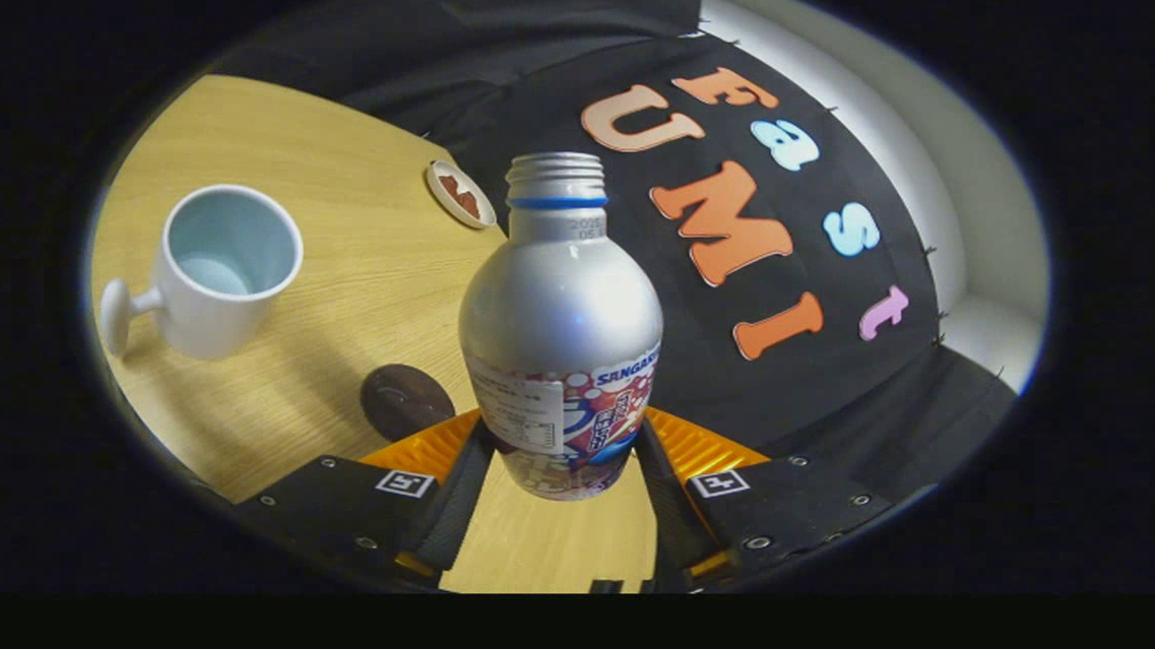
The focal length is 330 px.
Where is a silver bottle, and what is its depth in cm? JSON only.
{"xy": [559, 323], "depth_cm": 8.7}
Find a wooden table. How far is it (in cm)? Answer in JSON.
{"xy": [344, 253], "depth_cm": 28.6}
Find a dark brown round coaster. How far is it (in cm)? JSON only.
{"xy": [405, 399], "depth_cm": 25.6}
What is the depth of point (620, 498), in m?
0.487
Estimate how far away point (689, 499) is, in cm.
6.9
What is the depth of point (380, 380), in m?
0.245
